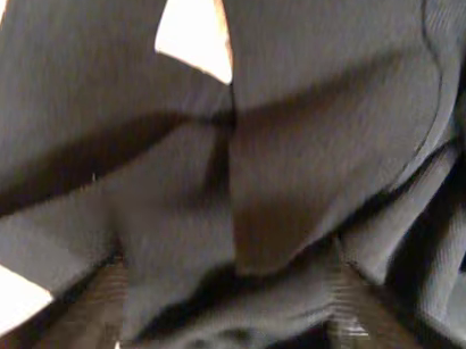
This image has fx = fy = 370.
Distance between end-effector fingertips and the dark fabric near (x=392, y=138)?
About 6.0 cm straight-line.

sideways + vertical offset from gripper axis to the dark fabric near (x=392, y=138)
You'd move 4.7 cm to the right and 2.8 cm up.

